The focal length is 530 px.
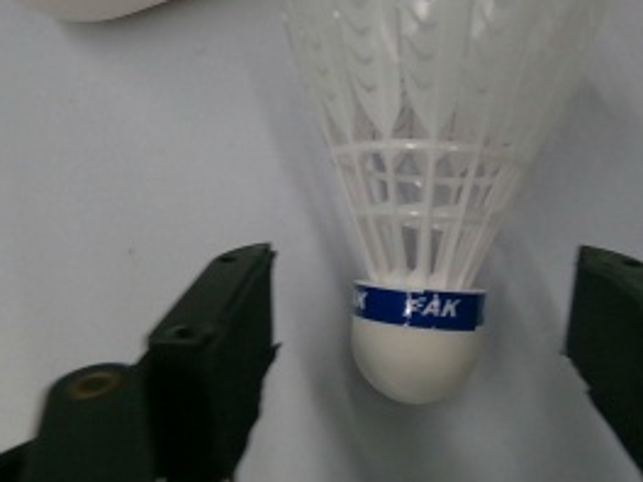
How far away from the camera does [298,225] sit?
13.1 cm

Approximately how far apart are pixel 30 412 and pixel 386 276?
93mm

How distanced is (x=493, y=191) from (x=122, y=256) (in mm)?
94

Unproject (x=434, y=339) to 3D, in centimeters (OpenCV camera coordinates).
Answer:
(2.0, 1.8, 9.3)

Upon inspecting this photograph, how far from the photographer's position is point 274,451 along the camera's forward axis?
0.116 metres

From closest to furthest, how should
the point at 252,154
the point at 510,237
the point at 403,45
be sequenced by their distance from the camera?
the point at 403,45 → the point at 510,237 → the point at 252,154

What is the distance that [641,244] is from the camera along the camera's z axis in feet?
0.371

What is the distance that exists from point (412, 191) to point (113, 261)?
0.084 meters

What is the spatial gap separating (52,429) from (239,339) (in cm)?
2.5

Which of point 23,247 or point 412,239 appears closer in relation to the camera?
point 412,239

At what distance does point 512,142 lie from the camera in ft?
0.291

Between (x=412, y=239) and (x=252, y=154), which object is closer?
(x=412, y=239)

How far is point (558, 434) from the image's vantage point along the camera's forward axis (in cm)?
10.5

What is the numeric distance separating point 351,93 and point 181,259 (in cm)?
6.7

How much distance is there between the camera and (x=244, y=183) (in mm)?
138

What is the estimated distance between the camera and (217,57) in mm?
152

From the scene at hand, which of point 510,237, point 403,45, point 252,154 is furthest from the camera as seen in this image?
point 252,154

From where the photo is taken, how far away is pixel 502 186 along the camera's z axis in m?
0.092

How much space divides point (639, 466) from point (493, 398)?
40mm

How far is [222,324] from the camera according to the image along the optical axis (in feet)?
0.233

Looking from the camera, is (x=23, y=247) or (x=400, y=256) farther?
(x=23, y=247)

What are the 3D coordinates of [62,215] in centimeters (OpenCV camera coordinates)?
(-6.8, -0.7, 14.6)

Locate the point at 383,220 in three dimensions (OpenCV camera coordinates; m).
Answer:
(0.011, -0.004, 0.095)
